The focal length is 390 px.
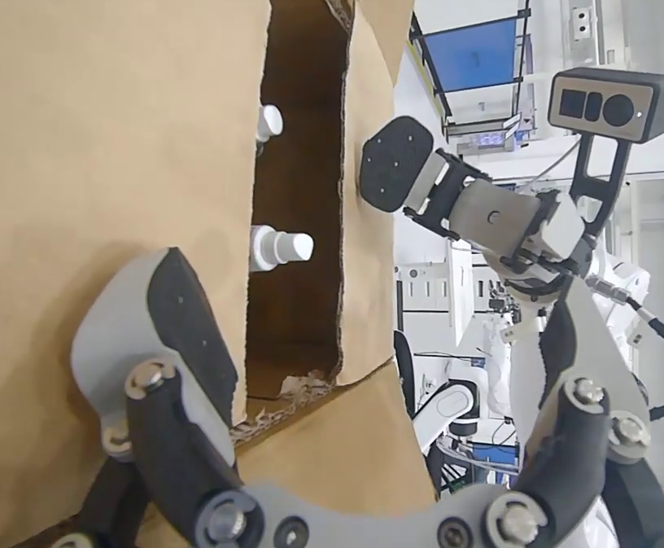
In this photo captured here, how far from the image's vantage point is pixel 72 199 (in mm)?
96

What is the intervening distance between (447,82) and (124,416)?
5.324 metres

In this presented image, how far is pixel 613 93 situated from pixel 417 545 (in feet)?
0.849

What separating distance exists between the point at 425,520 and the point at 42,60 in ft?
0.394

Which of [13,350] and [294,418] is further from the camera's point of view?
[294,418]

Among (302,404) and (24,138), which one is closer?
(24,138)

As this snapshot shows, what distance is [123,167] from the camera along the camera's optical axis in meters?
0.108

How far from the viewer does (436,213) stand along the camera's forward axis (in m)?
0.247

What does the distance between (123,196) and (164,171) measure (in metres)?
0.017

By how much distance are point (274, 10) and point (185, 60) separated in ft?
0.472

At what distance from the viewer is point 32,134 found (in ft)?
0.286

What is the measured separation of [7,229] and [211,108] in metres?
0.075

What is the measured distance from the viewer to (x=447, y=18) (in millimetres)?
3396

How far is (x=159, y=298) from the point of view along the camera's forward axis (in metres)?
0.091

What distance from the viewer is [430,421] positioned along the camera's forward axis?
71.98 inches

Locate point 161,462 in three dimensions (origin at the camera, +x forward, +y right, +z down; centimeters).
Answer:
(7.1, -3.0, 3.3)

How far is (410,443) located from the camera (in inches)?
11.40

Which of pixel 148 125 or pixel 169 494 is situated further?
pixel 148 125

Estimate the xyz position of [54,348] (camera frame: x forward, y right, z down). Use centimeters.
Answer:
(9.6, -6.5, 1.8)

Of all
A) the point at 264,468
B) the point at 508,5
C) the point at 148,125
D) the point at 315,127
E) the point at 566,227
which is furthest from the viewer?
the point at 508,5

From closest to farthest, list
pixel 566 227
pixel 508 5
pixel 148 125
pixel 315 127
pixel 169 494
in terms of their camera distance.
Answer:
1. pixel 169 494
2. pixel 148 125
3. pixel 566 227
4. pixel 315 127
5. pixel 508 5

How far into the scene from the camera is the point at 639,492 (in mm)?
65

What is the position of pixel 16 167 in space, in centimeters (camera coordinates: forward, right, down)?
(8.5, -6.6, -2.2)
